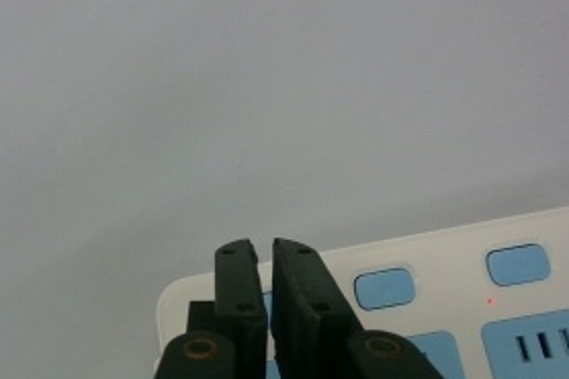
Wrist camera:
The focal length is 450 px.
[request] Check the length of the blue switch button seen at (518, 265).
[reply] Roughly 1.8 centimetres.
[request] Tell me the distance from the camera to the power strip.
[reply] Roughly 13.5 centimetres.
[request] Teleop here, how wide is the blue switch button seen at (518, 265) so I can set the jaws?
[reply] Roughly 1.1 centimetres.
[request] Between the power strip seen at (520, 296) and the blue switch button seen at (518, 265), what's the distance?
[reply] Roughly 1.0 centimetres.
